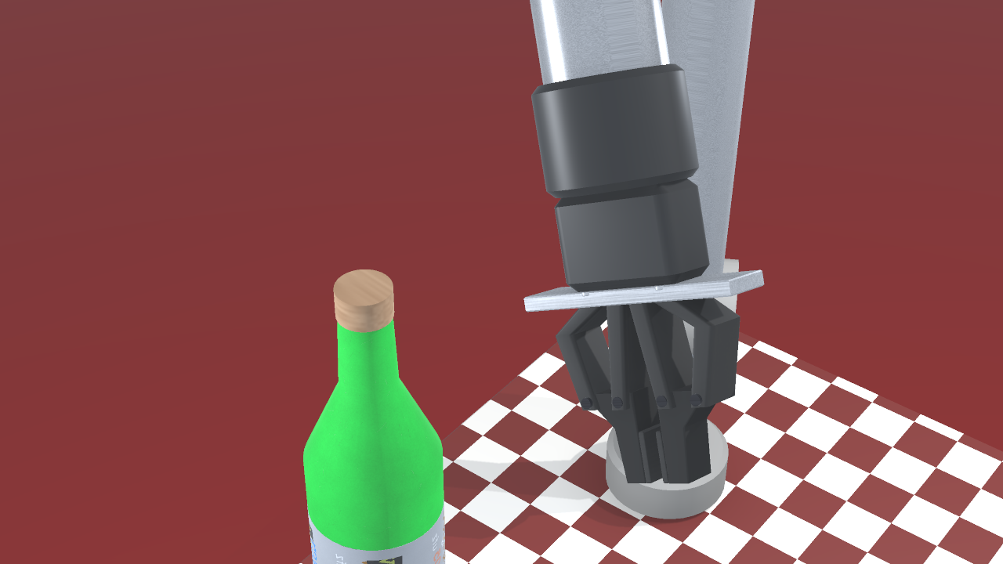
Query: Work out how far the bottle @ column 372, row 446 is from the camera's viewpoint.
(A) 0.6 m
(B) 0.9 m
Result: (B)
Query: Please report the distance between the lens and the surface at column 450, row 171.
(A) 1.4 m
(B) 2.9 m
Result: (B)
Query: closer to camera: the surface at column 672, row 454 or the surface at column 809, row 207?
(A) the surface at column 672, row 454
(B) the surface at column 809, row 207
Result: (A)
Query: The surface at column 450, row 171 from the surface at column 37, row 436, distance?
(A) 0.5 m
(B) 0.3 m
(C) 0.9 m
Result: (C)
Query: Need depth of the surface at column 37, row 436 from the camera.
(A) 21.8 m
(B) 2.4 m
(C) 10.4 m
(D) 5.0 m
Result: (B)
